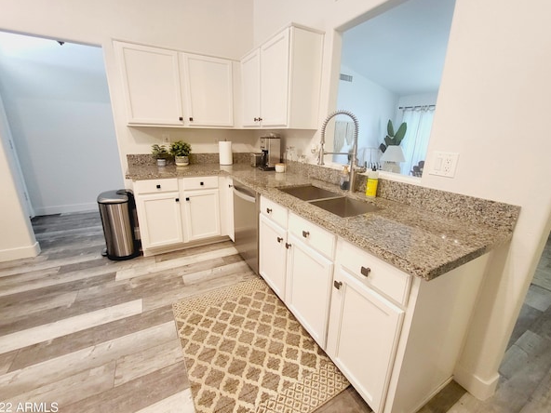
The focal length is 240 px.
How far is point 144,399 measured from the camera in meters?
1.25

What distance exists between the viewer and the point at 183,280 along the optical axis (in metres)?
2.22

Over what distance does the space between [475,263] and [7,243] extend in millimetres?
3839

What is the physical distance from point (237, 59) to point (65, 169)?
307 cm

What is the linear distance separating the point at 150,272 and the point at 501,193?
2.64 metres

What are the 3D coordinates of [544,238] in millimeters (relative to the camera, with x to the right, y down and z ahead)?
(1174, 139, 1026)

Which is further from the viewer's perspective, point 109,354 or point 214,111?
point 214,111

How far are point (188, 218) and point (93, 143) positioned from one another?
2.44 metres

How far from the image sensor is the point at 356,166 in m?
1.73

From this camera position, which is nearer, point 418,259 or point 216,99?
point 418,259

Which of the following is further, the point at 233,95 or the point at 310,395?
the point at 233,95

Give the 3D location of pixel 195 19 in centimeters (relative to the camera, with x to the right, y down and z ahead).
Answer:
(-88, -208, 271)

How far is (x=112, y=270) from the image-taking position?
93.0 inches

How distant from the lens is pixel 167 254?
2675mm

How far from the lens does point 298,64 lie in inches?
77.5

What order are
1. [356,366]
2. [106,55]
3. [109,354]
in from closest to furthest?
[356,366] → [109,354] → [106,55]

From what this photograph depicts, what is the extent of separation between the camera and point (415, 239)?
101cm

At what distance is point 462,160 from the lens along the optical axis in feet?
3.95

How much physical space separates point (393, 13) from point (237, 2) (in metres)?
1.80

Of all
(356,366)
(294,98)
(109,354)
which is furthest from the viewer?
(294,98)

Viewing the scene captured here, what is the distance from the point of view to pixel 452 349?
4.03 ft

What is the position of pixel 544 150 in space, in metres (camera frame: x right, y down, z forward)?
(1.07, -0.22, 0.93)

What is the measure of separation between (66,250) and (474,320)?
11.9ft
